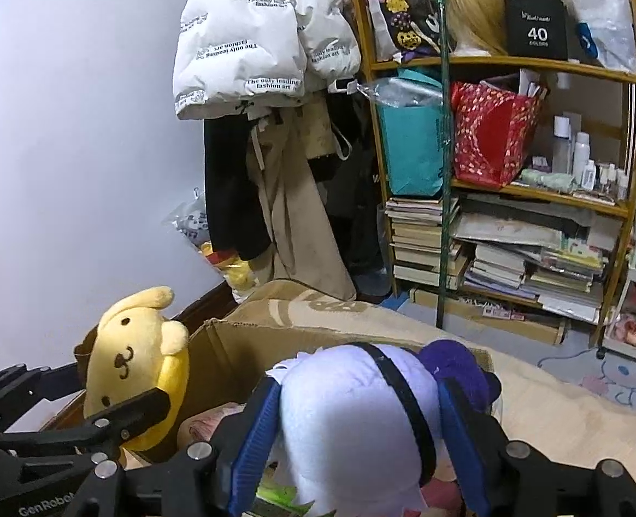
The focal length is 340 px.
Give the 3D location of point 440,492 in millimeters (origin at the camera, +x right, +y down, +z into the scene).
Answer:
(72, 142, 161)

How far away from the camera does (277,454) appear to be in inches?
3.85

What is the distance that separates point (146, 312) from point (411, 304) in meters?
0.98

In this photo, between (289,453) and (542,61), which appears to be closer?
(289,453)

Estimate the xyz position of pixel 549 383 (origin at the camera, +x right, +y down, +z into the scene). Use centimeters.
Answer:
(25.3, 13.3, 28.8)

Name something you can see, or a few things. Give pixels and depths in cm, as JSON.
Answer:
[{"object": "box", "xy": [229, 351], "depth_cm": 30.8}, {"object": "white plush", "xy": [355, 428], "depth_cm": 8.9}]

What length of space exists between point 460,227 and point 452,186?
0.12 meters

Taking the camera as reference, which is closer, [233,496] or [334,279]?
[233,496]

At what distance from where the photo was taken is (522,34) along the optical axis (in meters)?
0.53

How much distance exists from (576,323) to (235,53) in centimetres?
112.2

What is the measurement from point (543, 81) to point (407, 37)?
1.149ft

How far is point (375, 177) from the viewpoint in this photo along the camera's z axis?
1.03 metres

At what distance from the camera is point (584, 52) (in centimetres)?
47.3

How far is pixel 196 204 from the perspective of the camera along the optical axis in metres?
1.08

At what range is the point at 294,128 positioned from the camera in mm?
915

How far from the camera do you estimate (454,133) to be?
0.73 metres

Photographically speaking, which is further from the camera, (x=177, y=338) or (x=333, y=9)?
(x=333, y=9)

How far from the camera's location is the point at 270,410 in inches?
3.78
